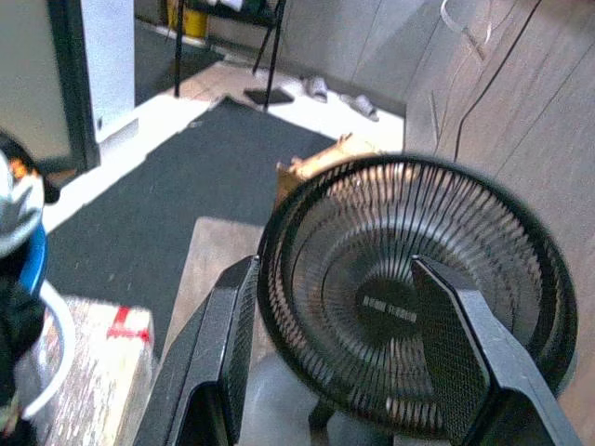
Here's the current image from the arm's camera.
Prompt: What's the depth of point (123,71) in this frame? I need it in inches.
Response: about 41.3 in

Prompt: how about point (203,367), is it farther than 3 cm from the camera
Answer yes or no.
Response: yes

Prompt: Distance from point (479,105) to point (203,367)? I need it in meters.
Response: about 1.005 m

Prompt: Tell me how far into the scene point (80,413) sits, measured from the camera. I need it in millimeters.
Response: about 467 mm

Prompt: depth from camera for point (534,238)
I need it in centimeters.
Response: about 36.9 cm

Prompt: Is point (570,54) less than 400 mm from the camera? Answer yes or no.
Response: no

